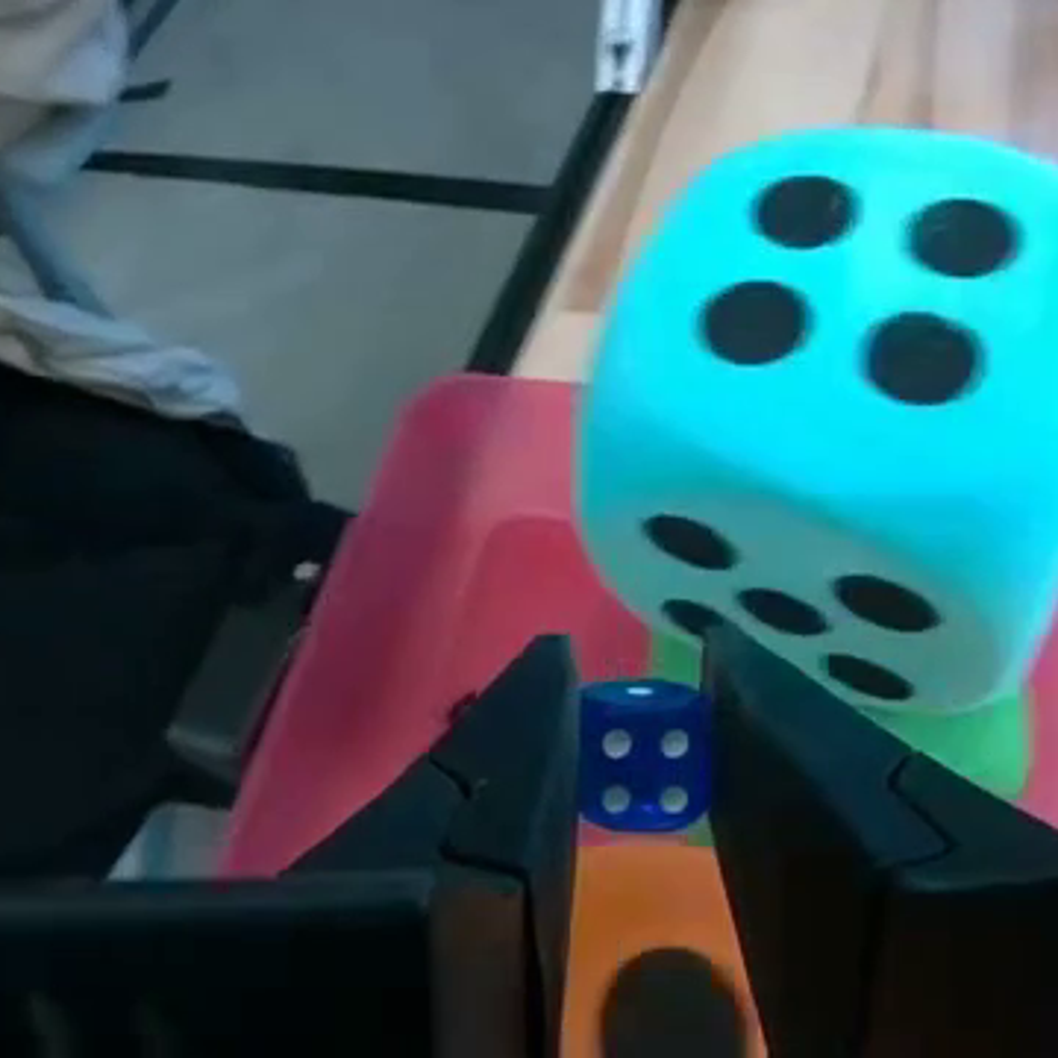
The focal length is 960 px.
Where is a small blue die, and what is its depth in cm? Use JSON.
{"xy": [642, 756], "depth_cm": 10.0}
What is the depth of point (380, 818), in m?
0.065
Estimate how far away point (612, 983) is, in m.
0.108
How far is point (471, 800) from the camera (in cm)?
6.7
